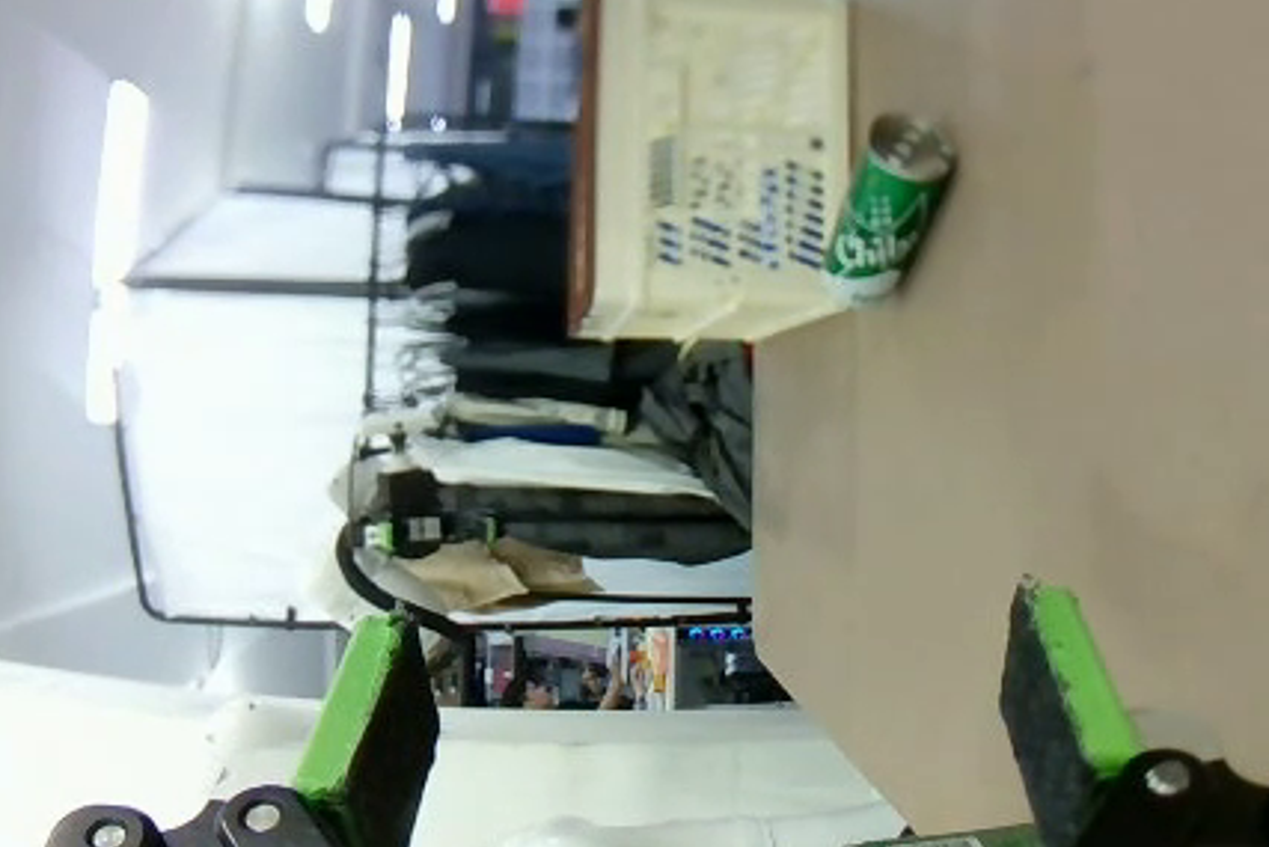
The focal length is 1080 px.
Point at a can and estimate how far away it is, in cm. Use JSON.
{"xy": [898, 188], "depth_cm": 61.6}
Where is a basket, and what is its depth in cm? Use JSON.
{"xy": [714, 123], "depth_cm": 81.1}
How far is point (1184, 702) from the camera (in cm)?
35.3
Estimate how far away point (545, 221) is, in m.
2.000
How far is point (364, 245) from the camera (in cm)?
250.3
